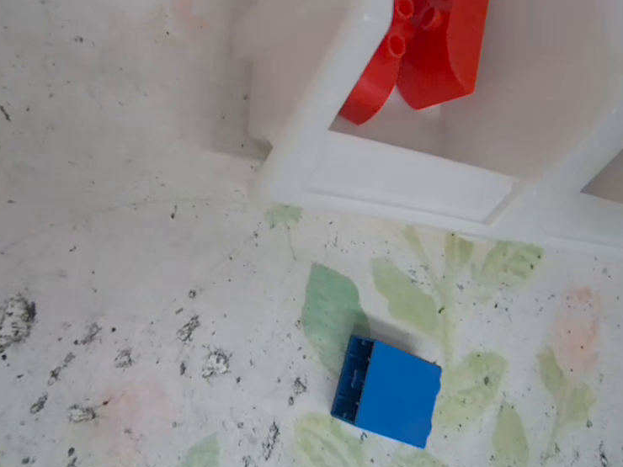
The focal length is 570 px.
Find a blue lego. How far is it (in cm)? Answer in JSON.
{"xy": [385, 398], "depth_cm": 21.4}
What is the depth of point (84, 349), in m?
0.176
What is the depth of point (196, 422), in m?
0.192
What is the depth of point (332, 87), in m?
0.153
